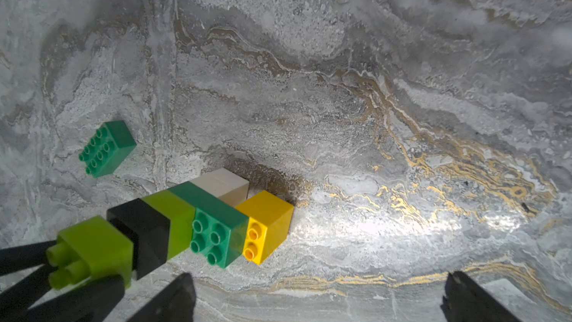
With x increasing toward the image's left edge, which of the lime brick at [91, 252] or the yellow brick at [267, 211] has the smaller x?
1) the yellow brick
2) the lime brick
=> 1
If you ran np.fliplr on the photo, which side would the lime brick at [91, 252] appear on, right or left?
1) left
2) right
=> 2
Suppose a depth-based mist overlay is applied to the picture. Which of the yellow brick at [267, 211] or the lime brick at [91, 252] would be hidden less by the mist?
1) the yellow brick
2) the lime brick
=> 2
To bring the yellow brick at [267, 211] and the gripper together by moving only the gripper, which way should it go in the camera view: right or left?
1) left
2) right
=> 1
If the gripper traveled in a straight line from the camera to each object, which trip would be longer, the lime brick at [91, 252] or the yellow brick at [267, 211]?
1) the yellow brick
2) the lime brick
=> 1
